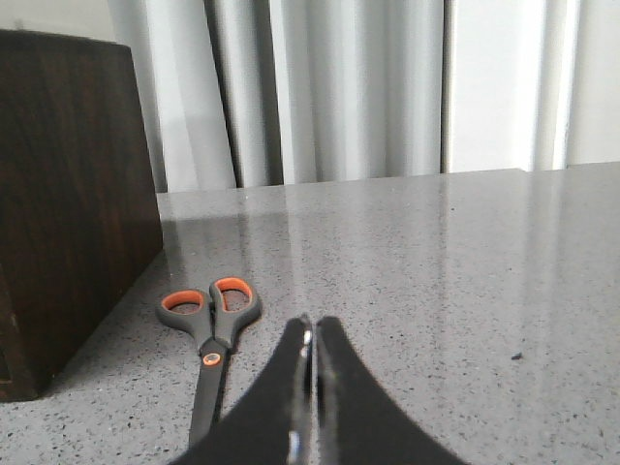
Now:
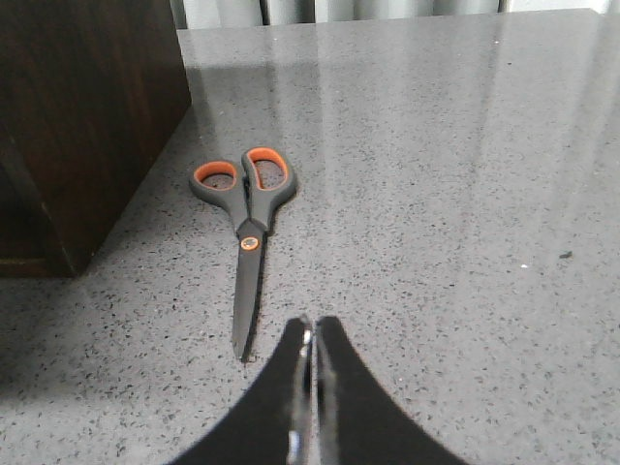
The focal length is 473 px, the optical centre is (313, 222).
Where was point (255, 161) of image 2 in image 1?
[222, 290]
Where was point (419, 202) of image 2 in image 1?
[378, 318]
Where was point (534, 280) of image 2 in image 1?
[489, 380]
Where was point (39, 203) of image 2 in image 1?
[6, 319]
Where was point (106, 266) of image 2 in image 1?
[62, 390]
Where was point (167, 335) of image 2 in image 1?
[119, 452]
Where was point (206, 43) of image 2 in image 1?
[184, 202]
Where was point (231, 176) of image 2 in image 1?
[197, 304]
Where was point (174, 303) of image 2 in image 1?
[130, 421]
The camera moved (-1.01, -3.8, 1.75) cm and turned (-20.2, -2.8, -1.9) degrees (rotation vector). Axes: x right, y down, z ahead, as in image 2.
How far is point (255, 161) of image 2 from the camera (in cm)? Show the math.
Same point in image 1: (222, 290)
Lens distortion: small
Without the rotation = (222, 290) rotated by (20.2, 2.8, 1.9) degrees = (246, 119)
Shift in y = 119 - 161 = -42 px
Pixels from centre = 119 - 222 = -103 px
Depth = (focal length * move down - pixels from centre * move ahead) / shift = (473 * (-3.8) - (-103) * 1.75) / (-42) = (-1797.4 - (-180.25)) / (-42) = -1617.15 / (-42) = 38.5 cm
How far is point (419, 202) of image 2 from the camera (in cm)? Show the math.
Same point in image 1: (378, 318)
Lens distortion: small
Without the rotation = (378, 318) rotated by (20.2, 2.8, 1.9) degrees = (401, 152)
Shift in y = 152 - 202 = -50 px
Pixels from centre = 152 - 222 = -70 px
Depth = (focal length * move down - pixels from centre * move ahead) / shift = (473 * (-3.8) - (-70) * 1.75) / (-50) = (-1797.4 - (-122.5)) / (-50) = -1674.9 / (-50) = 33.5 cm
